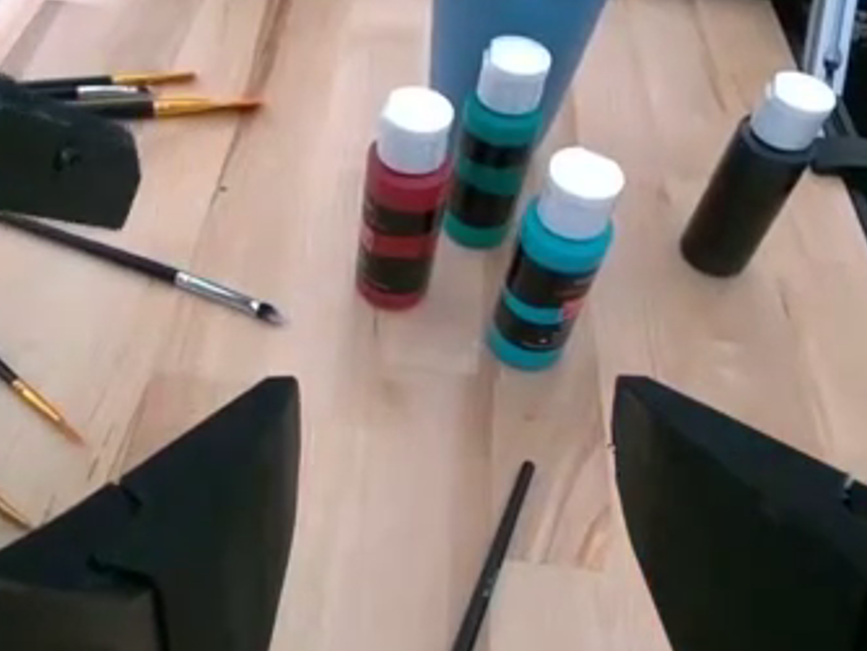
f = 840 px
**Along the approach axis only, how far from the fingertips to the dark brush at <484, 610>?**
approximately 13.5 centimeters

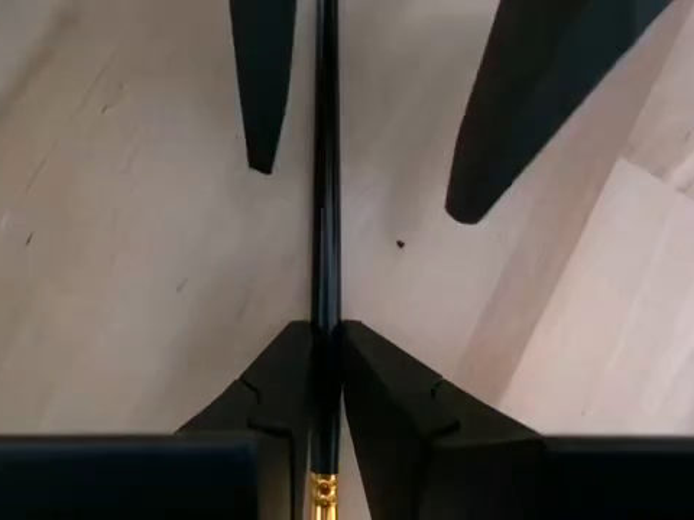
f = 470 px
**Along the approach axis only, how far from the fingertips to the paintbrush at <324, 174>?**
approximately 1.2 centimeters

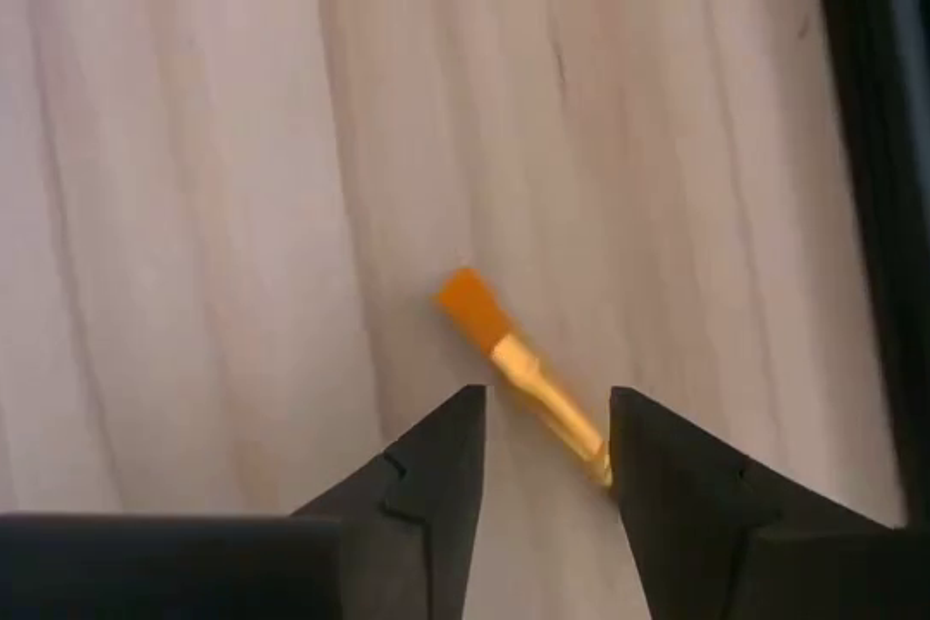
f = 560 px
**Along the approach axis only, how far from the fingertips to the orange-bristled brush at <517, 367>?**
approximately 1.6 centimeters

